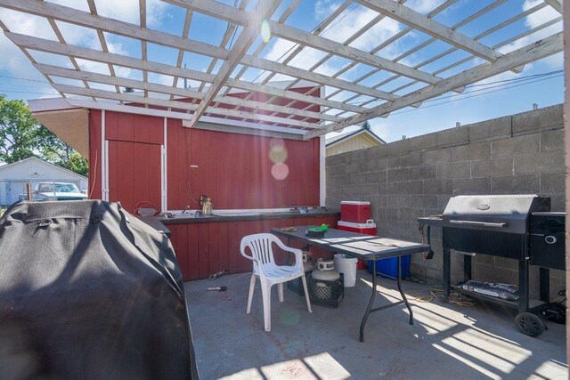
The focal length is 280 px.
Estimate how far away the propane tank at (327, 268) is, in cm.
326.0
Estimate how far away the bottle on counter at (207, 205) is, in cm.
459.4
